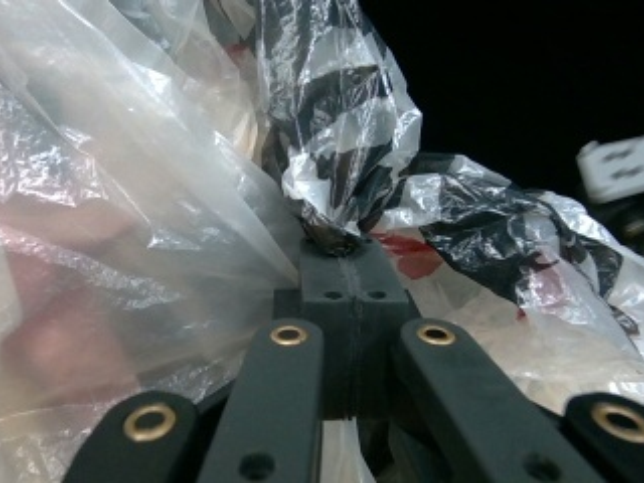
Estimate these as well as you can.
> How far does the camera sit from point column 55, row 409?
5.4 inches
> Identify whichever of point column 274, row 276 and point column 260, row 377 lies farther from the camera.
point column 274, row 276
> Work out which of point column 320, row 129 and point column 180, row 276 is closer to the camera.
point column 320, row 129
